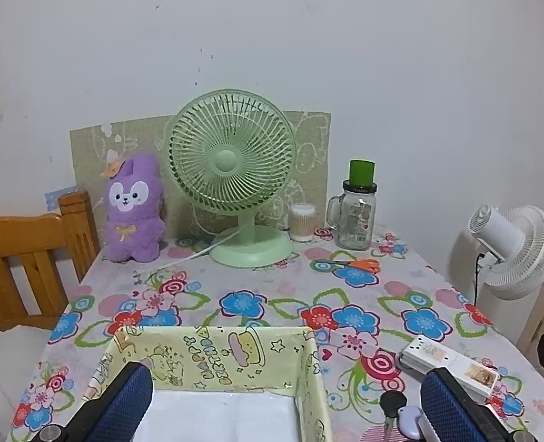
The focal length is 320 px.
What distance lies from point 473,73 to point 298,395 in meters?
0.91

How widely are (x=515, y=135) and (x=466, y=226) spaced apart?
35.6 cm

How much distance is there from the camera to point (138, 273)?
59.1 cm

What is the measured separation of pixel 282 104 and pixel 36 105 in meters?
0.58

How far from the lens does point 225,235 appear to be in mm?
690

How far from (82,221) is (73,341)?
33.3cm

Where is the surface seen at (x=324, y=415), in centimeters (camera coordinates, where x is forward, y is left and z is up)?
(19.7, -3.7, -13.6)

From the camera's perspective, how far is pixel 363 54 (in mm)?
670

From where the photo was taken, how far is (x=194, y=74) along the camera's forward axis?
63.7cm

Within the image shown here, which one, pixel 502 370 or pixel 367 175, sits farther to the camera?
pixel 367 175

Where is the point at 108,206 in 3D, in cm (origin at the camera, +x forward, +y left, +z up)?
(62.5, 34.5, 4.0)

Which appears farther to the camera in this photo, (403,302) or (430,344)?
(403,302)

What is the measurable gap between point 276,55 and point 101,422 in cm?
72.0

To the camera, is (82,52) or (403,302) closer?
(403,302)

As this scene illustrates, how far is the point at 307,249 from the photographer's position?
0.68 m

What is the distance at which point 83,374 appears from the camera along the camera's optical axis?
337mm

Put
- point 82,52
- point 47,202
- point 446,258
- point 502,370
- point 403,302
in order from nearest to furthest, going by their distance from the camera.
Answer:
point 502,370 → point 403,302 → point 82,52 → point 47,202 → point 446,258

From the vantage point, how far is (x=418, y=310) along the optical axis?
47.0 cm

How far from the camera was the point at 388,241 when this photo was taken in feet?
2.38

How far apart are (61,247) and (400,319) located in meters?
0.74

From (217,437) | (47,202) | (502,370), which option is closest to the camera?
(217,437)

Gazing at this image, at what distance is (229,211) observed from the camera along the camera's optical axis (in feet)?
1.86

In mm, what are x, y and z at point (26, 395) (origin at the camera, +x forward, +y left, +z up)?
(284, 327, -208)
